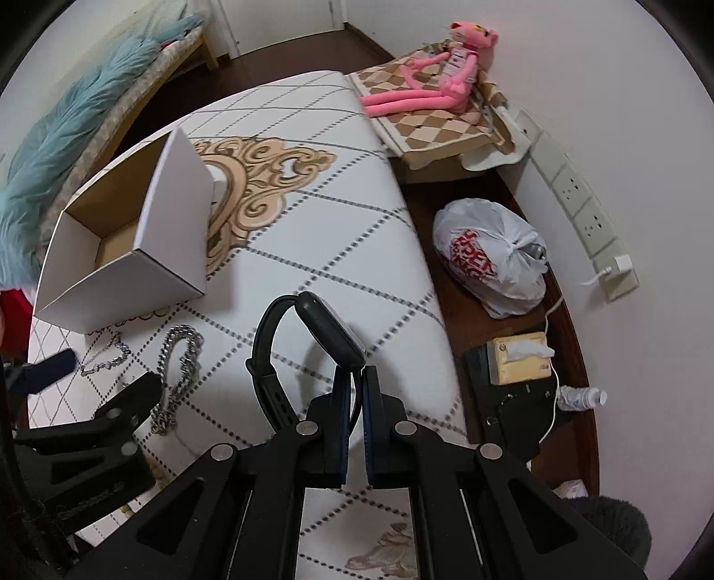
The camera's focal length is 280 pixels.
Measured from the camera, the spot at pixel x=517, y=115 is 44 centimeters away.
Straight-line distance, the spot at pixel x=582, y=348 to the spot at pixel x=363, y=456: 59 centimeters.
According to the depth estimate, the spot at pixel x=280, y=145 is 22 centimeters from the camera.
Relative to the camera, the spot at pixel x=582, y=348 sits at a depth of 45 centimeters.
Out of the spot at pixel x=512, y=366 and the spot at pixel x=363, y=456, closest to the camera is the spot at pixel x=363, y=456.
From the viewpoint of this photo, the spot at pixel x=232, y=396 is 15 centimeters away.
